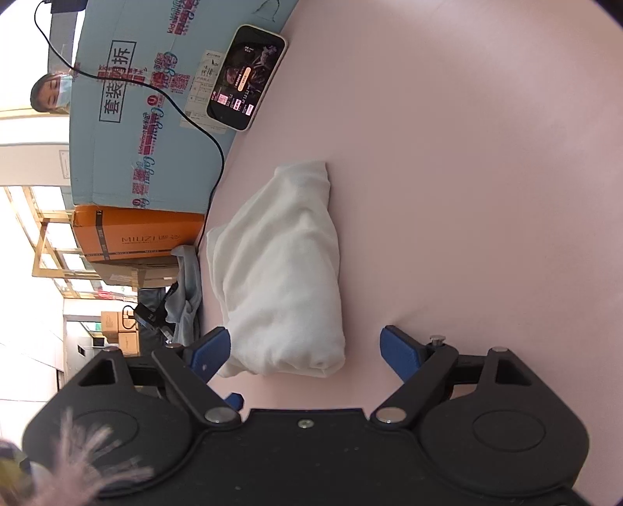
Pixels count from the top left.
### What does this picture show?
A black gripper with blue fingertips is over a pink surface with a folded white cloth on it, with a phone against a light blue box, an orange box and a person in a face mask beyond.

### Estimate, in the real 3D scene, the distance from the garment at pixel (284, 265) to the orange box at pixel (140, 234).
51.5 cm.

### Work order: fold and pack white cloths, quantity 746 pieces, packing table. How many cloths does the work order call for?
746 pieces

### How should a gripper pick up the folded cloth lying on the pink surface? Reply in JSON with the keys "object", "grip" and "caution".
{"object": "folded white cloth", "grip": "close the jaws gently across its narrower side", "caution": "lift slowly so that it does not unfold"}

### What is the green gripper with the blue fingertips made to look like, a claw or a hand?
The gripper is black, not green; it looks like a claw.

### Find the distance between the spot at (357, 286) and the camera.
18.1 cm.

### At what distance from the camera does the orange box at pixel (140, 234) appear?
54.8 cm.

